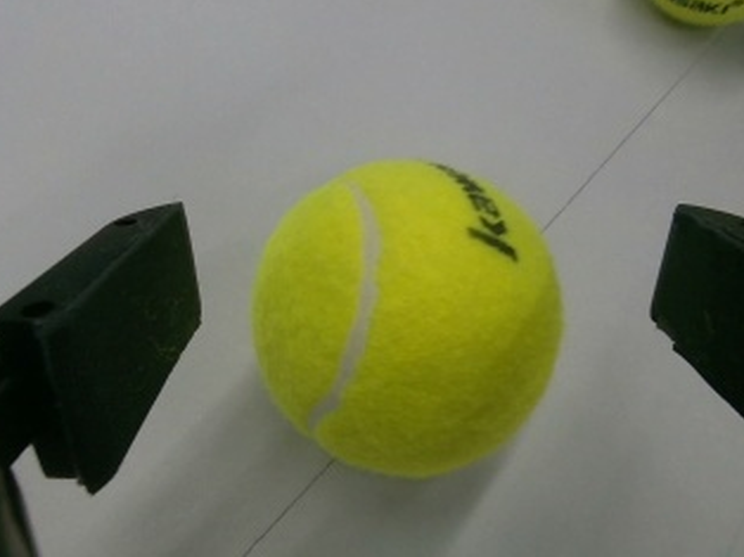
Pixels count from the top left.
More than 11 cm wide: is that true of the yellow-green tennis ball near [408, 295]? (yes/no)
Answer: no
